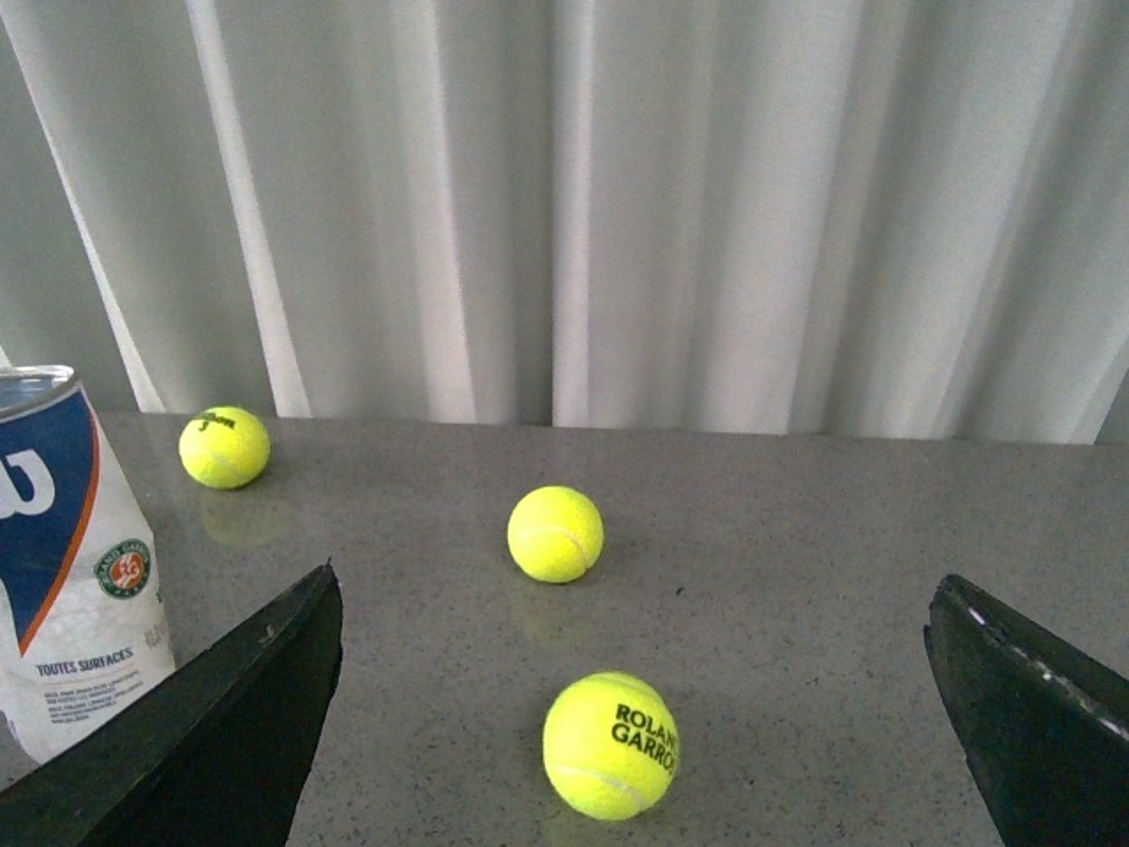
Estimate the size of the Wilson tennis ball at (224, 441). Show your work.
Physical size ~ 6.9 cm
Edges: (224, 406), (224, 487)
Size in pixels = 487 - 406 = 81 px
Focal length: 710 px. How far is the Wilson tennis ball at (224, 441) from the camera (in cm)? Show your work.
Distance from the camera = focal length * physical size / size in pixels = 710 * 6.9 / 81 = 60.5 cm
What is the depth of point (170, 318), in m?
0.68
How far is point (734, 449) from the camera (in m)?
0.68
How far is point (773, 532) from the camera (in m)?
0.57
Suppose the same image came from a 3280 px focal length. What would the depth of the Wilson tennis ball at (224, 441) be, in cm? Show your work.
Distance from the camera = focal length * physical size / size in pixels = 3280 * 6.9 / 81 = 279.4 cm
